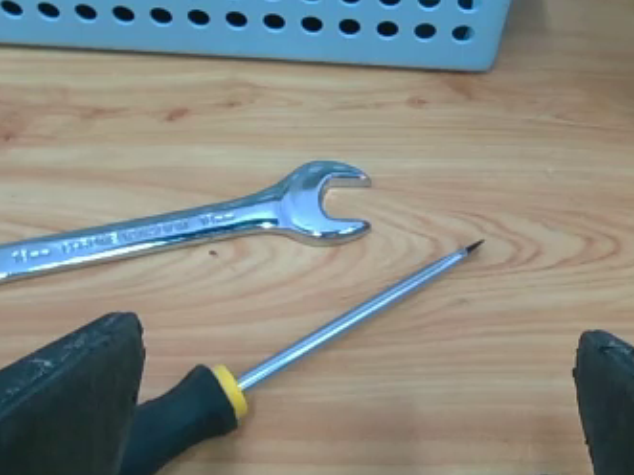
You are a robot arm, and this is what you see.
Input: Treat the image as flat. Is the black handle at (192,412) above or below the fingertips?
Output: below
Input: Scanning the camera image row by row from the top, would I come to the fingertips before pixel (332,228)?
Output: no
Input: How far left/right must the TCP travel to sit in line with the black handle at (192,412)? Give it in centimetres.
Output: left: 4.6
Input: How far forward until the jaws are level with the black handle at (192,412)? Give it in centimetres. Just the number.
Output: 1.6
